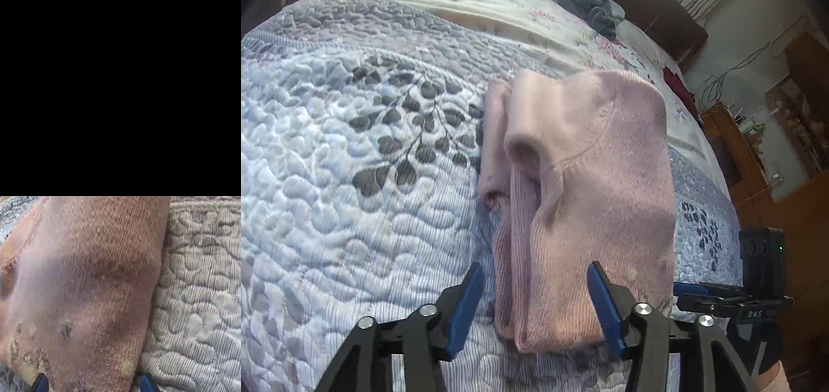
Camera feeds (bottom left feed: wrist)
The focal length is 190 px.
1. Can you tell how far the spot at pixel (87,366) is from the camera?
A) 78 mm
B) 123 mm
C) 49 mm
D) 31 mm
B
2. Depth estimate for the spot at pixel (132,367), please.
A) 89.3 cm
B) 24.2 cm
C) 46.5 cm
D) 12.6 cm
D
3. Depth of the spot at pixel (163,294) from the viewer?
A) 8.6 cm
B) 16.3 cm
B
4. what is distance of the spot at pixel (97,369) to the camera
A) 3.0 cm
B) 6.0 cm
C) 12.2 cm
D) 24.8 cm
C
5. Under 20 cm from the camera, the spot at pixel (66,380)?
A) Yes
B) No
A
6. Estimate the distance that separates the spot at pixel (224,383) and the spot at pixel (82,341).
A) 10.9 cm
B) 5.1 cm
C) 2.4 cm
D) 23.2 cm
A
